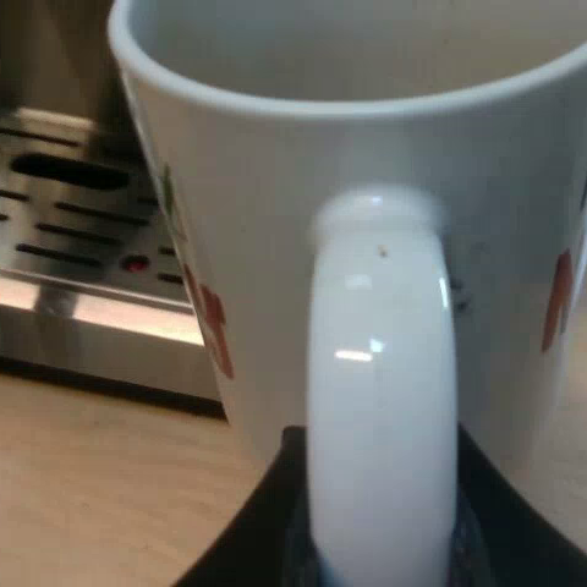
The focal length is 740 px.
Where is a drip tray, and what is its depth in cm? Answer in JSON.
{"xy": [72, 275], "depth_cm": 30.6}
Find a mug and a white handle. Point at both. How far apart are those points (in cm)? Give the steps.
Mug: pixel (379, 171), depth ≈ 10.0 cm
White handle: pixel (382, 394), depth ≈ 8.0 cm
Offset across the image ≈ 2.8 cm
Depth offset = 10.0 - 8.0 = 2.0 cm
Straight-line distance = √(offset across the image² + depth offset²) = √(2.8² + 2.0²) = 3.4 cm
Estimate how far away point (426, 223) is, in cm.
10.3
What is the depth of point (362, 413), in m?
0.080
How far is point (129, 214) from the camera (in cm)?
33.7
